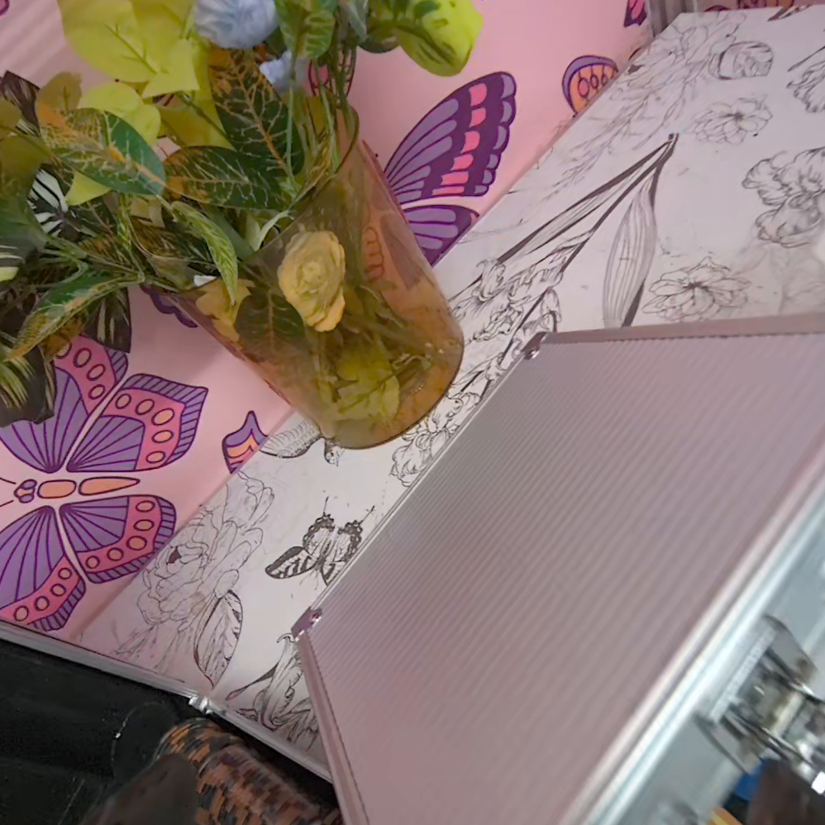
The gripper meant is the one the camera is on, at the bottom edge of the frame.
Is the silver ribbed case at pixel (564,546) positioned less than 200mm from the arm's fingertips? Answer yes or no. yes
